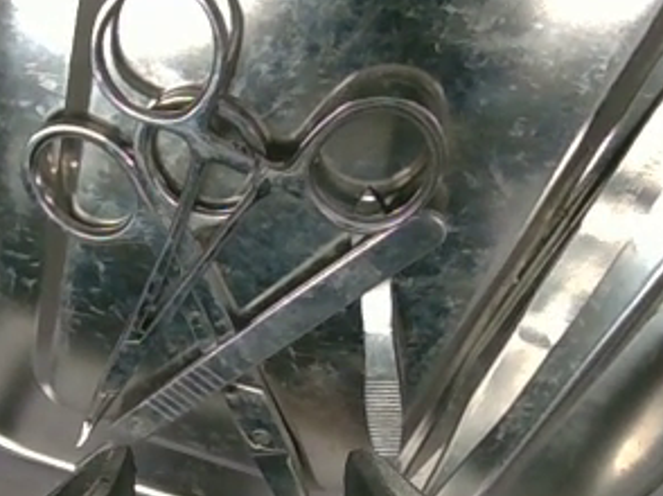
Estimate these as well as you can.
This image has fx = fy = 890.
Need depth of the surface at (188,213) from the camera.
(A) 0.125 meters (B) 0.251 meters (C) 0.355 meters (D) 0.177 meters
D
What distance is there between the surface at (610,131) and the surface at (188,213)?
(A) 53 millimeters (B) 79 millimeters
B
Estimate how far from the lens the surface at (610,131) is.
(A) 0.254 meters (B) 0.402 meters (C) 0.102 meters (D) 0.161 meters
D
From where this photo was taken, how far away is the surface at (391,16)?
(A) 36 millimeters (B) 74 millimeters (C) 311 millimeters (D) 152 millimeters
D
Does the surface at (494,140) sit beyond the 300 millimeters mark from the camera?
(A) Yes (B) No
B
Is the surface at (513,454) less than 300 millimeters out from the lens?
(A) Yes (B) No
A
